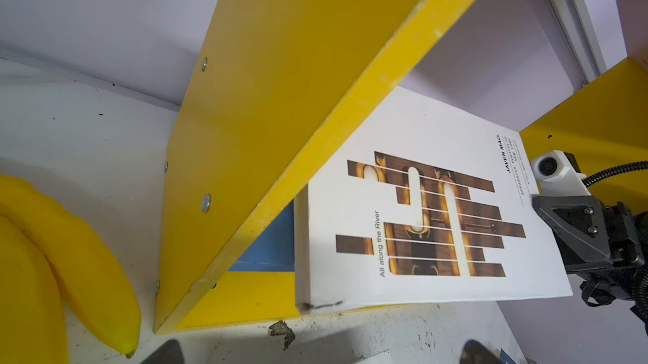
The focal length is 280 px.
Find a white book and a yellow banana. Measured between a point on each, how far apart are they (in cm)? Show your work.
White book: at (382, 248), depth ≈ 16.2 cm
Yellow banana: at (96, 288), depth ≈ 17.8 cm
Offset in the image plane ≈ 18.3 cm
Depth offset = 17.8 - 16.2 = 1.6 cm
Straight-line distance = √(offset in the image plane² + depth offset²) = √(18.3² + 1.6²) = 18.4 cm
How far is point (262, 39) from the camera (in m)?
0.132
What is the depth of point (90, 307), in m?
0.173
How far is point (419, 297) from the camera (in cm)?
16.3
